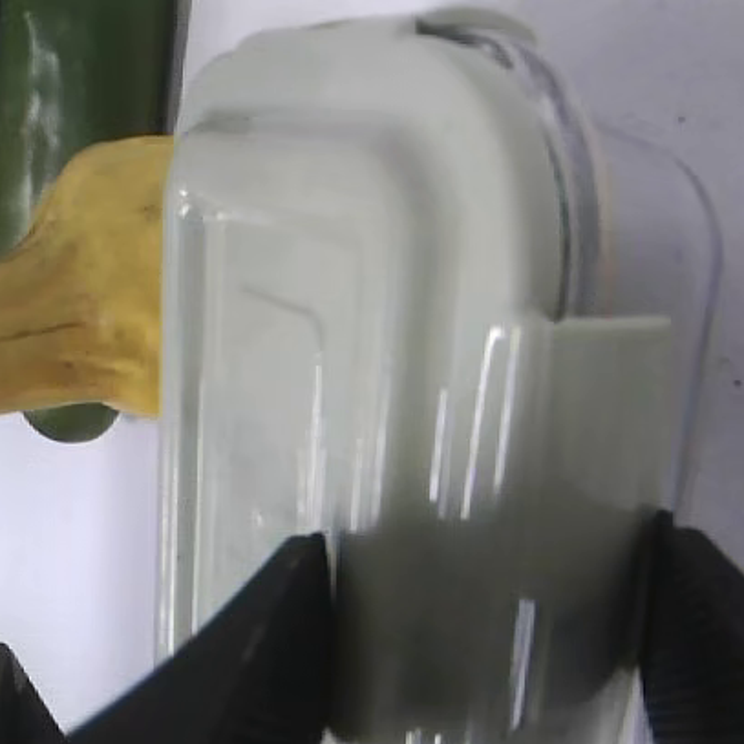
Q1. The lunch box located at [406, 329] doesn't move. Which way, right or left, does the pear located at [48, 311] need to travel in the image to reach it?
A1. right

Q2. If someone dragged the pear located at [48, 311] to the lunch box located at [406, 329], would that drag bring the object closer to the camera or farther from it?
A2. closer

Q3. Which vertical direction in the image should the gripper move in to avoid contact with the pear located at [48, 311]?
A3. down

